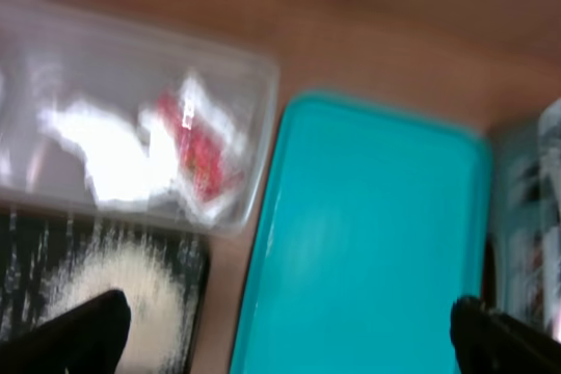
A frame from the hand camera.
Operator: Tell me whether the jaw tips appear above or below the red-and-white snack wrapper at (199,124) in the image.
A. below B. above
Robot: A.
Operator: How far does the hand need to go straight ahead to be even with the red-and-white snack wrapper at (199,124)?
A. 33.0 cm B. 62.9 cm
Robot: A.
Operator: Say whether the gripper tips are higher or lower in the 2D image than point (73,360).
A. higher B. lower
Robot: A.
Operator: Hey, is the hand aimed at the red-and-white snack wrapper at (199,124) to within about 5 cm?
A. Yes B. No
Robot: B.
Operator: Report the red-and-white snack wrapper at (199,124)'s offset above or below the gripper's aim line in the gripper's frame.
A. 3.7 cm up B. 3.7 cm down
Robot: B.
